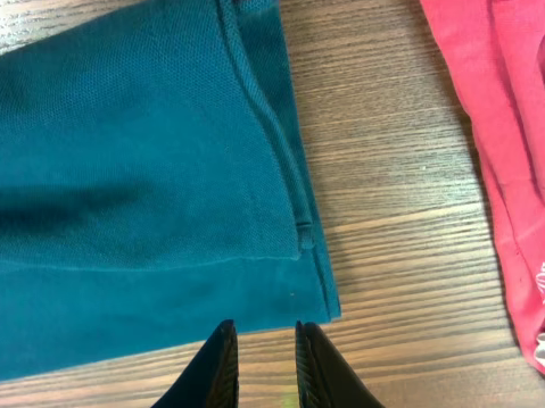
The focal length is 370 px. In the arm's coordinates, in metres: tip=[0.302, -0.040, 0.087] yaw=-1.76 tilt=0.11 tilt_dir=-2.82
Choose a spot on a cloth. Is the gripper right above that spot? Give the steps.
Cloth: at (117, 227)
Going straight down, the gripper lands at: (265, 184)
Gap right in the picture ~ -0.072 m
Gap up in the picture ~ -0.022 m
Picture right, in the arm's axes = (cos(yaw), sin(yaw)) = (cos(-1.76), sin(-1.76)) = (-0.188, -0.982)
Picture up, in the arm's axes = (-sin(yaw), cos(yaw)) = (0.982, -0.188)
Move = gap right * picture right + gap up * picture up = -0.072 * (-0.188, -0.982) + (-0.022) * (0.982, -0.188) = (-0.008, 0.075) m
Goal = tip + move = (0.302, -0.040) + (-0.008, 0.075) = (0.294, 0.035) m
Distance to move = sqrt((-0.008)**2 + 0.075**2) = 0.075 m
Lined up (within 0.02 m)? 0.075 >= 0.02, so no
